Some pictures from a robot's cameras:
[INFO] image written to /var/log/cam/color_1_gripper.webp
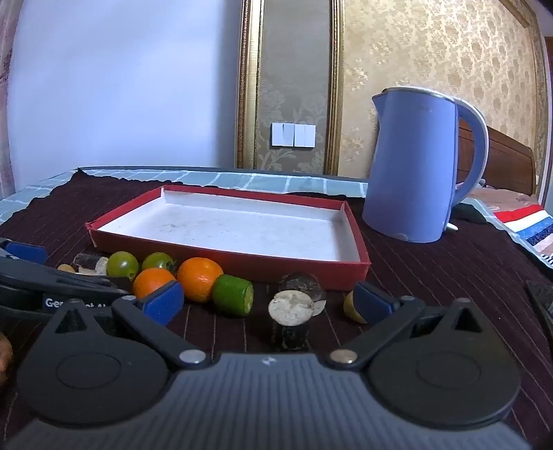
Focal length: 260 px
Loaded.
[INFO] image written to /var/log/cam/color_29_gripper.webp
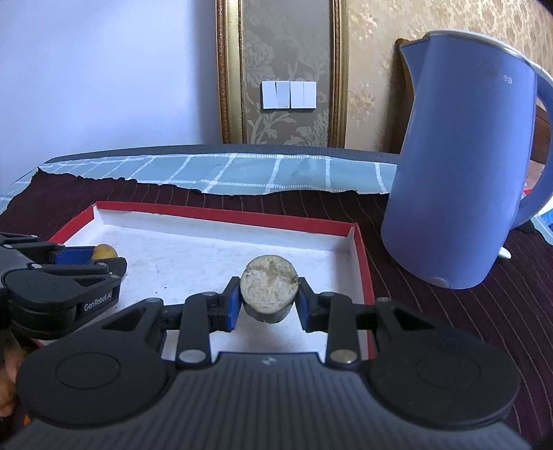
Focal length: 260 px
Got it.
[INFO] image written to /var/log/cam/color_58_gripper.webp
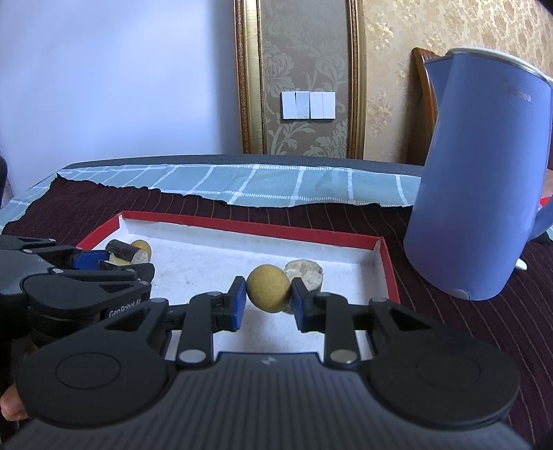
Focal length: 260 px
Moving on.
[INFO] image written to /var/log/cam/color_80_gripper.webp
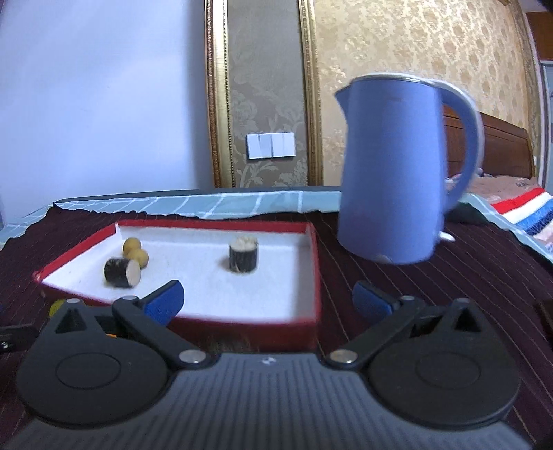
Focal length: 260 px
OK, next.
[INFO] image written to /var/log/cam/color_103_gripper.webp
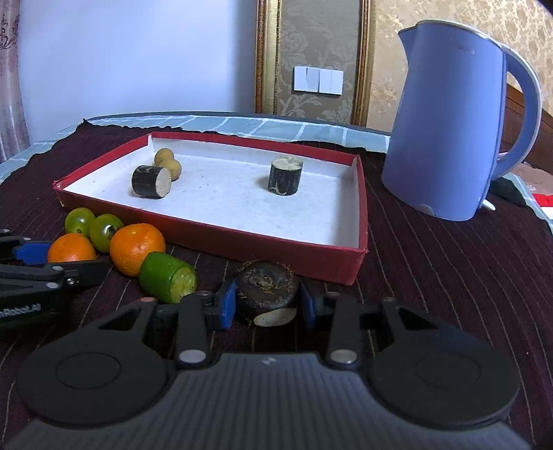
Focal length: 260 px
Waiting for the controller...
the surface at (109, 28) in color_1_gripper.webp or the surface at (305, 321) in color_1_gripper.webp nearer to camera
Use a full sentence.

The surface at (109, 28) in color_1_gripper.webp and the surface at (305, 321) in color_1_gripper.webp differ in depth, and the closer of them is the surface at (305, 321) in color_1_gripper.webp.

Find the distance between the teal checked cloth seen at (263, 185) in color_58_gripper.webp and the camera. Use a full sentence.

The camera is separated from the teal checked cloth seen at (263, 185) in color_58_gripper.webp by 438 millimetres.

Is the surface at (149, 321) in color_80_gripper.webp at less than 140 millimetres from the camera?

yes

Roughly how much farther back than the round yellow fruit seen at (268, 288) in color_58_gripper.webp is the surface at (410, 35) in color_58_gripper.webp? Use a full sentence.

The camera's distance to the surface at (410, 35) in color_58_gripper.webp is greater than its distance to the round yellow fruit seen at (268, 288) in color_58_gripper.webp by 534 millimetres.

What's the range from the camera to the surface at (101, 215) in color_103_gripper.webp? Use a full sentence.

The surface at (101, 215) in color_103_gripper.webp has a depth from the camera of 190 millimetres.

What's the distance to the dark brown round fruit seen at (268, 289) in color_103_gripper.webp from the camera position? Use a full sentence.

The dark brown round fruit seen at (268, 289) in color_103_gripper.webp sits 131 millimetres from the camera.

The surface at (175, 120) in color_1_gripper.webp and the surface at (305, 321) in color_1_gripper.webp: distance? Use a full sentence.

The real-world distance between the surface at (175, 120) in color_1_gripper.webp and the surface at (305, 321) in color_1_gripper.webp is approximately 1015 millimetres.

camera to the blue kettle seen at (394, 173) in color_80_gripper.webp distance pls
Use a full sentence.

The distance from the camera to the blue kettle seen at (394, 173) in color_80_gripper.webp is 268 millimetres.

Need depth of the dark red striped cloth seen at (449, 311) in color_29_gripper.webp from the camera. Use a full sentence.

By my estimate, the dark red striped cloth seen at (449, 311) in color_29_gripper.webp is 179 millimetres from the camera.

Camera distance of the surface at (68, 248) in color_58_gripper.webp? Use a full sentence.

The depth of the surface at (68, 248) in color_58_gripper.webp is 160 millimetres.

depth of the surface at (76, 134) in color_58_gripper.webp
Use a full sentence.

From where the picture was taken, the surface at (76, 134) in color_58_gripper.webp is about 798 millimetres away.

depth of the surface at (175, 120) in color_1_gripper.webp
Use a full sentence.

The camera is separated from the surface at (175, 120) in color_1_gripper.webp by 959 millimetres.

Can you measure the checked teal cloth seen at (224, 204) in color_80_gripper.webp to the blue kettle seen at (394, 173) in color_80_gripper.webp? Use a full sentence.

Taking depth into account, the checked teal cloth seen at (224, 204) in color_80_gripper.webp and the blue kettle seen at (394, 173) in color_80_gripper.webp are 377 millimetres apart.

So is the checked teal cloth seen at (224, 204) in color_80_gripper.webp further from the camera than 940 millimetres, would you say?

no

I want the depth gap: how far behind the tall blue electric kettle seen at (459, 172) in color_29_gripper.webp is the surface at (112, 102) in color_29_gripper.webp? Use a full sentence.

Behind the tall blue electric kettle seen at (459, 172) in color_29_gripper.webp, at a greater camera distance, sits the surface at (112, 102) in color_29_gripper.webp, by 577 millimetres.

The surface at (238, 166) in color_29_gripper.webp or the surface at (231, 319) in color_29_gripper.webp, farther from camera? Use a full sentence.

Ranking the surface at (238, 166) in color_29_gripper.webp and the surface at (231, 319) in color_29_gripper.webp by depth, the farther comes out as the surface at (238, 166) in color_29_gripper.webp.

